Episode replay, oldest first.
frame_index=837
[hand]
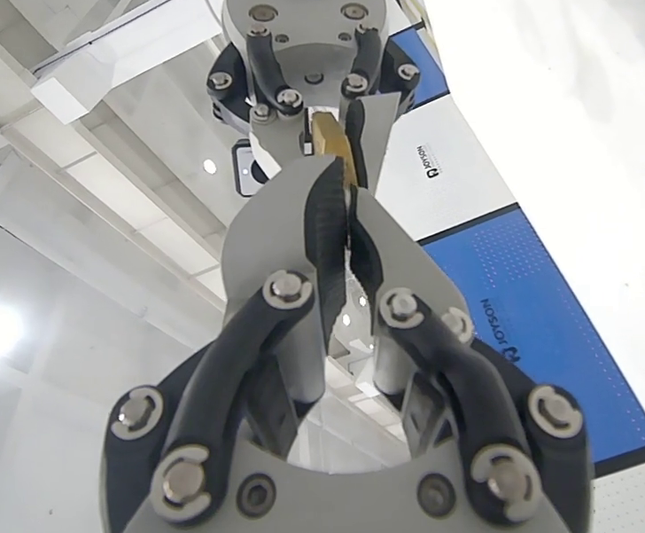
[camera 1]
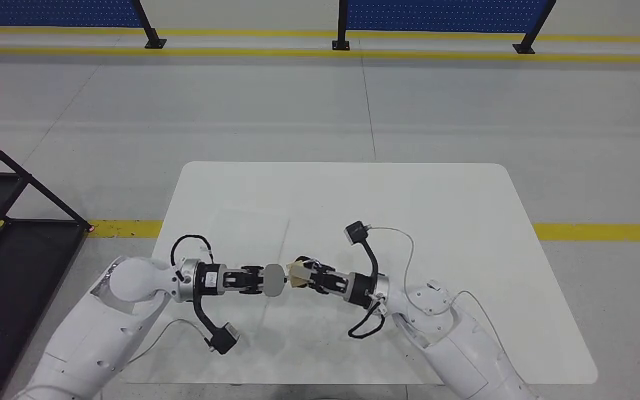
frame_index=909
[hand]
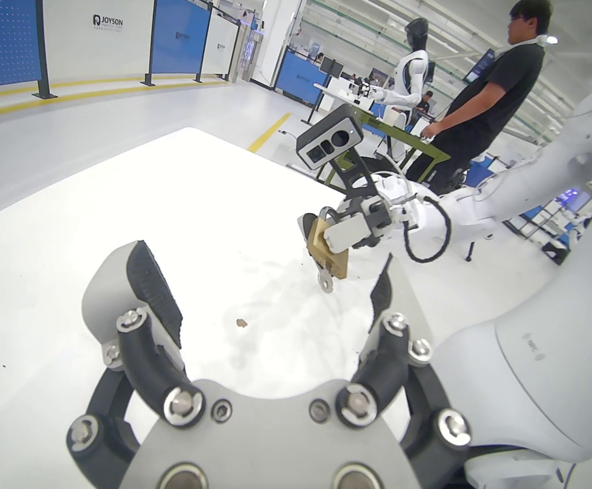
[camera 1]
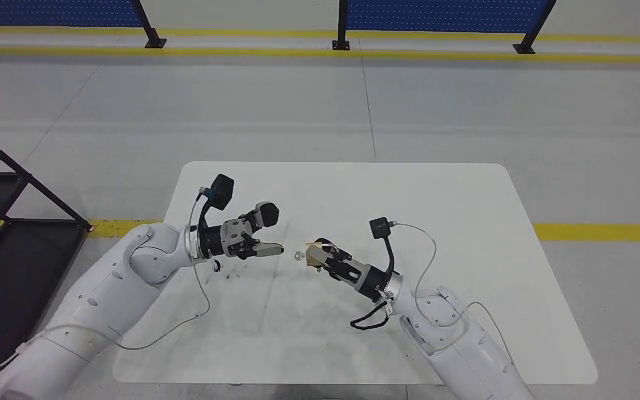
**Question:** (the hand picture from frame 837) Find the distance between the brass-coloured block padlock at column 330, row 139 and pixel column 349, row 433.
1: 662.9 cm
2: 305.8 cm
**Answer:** 1

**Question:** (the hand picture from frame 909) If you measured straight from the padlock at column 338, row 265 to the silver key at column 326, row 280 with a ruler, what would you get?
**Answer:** 1.5 cm.

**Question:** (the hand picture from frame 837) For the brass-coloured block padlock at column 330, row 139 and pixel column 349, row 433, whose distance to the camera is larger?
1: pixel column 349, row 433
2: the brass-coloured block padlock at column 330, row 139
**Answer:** 1

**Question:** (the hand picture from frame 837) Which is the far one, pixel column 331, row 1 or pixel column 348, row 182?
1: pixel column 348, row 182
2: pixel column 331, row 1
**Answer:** 2

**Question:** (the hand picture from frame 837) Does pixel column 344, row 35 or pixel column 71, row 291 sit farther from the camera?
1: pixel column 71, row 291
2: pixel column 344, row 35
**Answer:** 1

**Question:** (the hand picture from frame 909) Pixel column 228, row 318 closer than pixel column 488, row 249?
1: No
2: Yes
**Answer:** 2

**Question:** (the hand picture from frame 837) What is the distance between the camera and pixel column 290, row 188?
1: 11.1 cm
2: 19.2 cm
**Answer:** 1

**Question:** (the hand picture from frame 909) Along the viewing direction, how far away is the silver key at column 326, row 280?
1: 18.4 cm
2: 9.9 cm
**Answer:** 1

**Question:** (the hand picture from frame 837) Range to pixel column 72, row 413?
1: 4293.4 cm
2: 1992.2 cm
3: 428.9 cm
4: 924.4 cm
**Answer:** 3

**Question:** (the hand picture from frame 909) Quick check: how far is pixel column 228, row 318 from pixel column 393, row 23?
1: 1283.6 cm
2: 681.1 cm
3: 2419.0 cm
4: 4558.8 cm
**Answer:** 2

